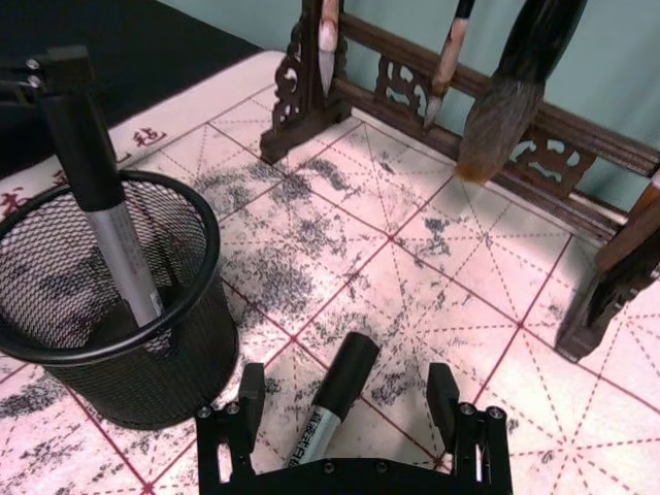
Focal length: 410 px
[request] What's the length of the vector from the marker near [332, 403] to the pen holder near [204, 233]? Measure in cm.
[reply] About 10.5 centimetres.
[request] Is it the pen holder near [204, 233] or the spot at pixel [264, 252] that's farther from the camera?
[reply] The spot at pixel [264, 252], by depth.
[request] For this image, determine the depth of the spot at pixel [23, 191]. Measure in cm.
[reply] Looks like 29.6 centimetres.
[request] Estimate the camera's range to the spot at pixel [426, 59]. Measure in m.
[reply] Roughly 0.240 metres.
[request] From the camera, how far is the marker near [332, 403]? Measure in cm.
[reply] Close to 20.1 centimetres.
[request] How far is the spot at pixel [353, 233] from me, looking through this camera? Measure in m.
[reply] Roughly 0.288 metres.
